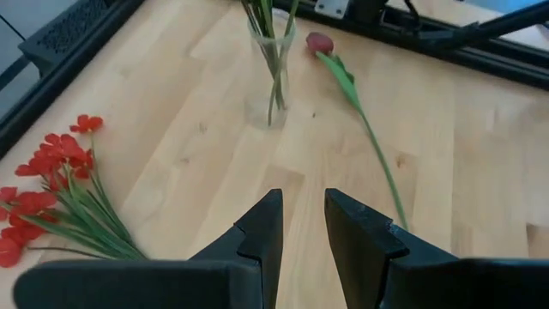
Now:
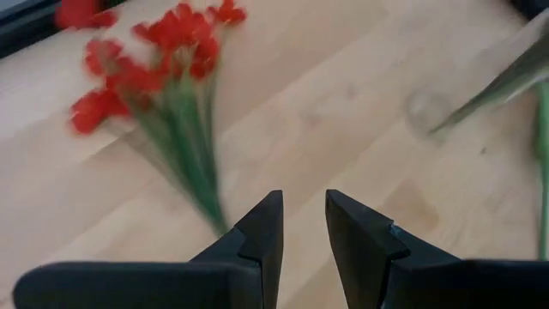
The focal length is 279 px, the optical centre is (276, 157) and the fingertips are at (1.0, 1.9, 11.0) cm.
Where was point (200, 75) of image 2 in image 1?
[86, 175]
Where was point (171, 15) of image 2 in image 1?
[43, 146]
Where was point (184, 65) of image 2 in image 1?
[68, 175]
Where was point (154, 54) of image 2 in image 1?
[41, 181]
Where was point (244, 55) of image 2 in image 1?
[114, 145]
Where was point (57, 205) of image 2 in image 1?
out of view
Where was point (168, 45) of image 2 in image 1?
[49, 169]
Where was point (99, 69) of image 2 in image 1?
[4, 211]
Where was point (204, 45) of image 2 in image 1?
[77, 155]
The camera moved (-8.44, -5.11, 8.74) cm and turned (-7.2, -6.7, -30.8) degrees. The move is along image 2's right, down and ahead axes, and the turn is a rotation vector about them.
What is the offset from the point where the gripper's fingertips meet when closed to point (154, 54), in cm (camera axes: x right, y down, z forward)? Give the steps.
In image 1: (41, 181)
Lens distortion: small, but the shift is too small to rely on once the turn is undone
Estimated depth ≈ 25.1 cm
Right of the camera = (x − centre x) × depth ÷ focal length = (154 − 276) × 25.1 ÷ 279 = -11.0 cm
Down from the camera = (y − centre y) × depth ÷ focal length = (54 − 157) × 25.1 ÷ 279 = -9.3 cm
Offset = (right, down, depth) − fingertips = (-11.0, -9.3, 25.1) − (1.0, 1.9, 11.0) = (-12.0, -11.2, 14.1) cm
Is that point where the fingertips would close? no
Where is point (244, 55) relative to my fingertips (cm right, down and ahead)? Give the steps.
In image 1: (114, 145)
Lens distortion: small
Corrected for the turn = (114, 145) rotated by (7.2, 6.7, 30.8) degrees = (186, 41)
Disparity in x = 186 − 244 = -58 px
Pixels from centre = 186 − 276 = -90 px
Depth = (focal length × move right − pixels from centre × move ahead) ÷ disparity = (279 × (-8.44) − (-90) × 8.74) ÷ (-58) = (-2354.76 − (-786.6)) ÷ (-58) = -1568.16 ÷ (-58) = 27.0 cm
Right of the camera = (x − centre x) × depth ÷ focal length = (244 − 276) × 27.0 ÷ 279 = -3.1 cm
Down from the camera = (y − centre y) × depth ÷ focal length = (55 − 157) × 27.0 ÷ 279 = -9.9 cm
Offset = (right, down, depth) − fingertips = (-3.1, -9.9, 27.0) − (1.0, 1.9, 11.0) = (-4.1, -11.8, 16.0) cm
Is that point where the fingertips would close? no
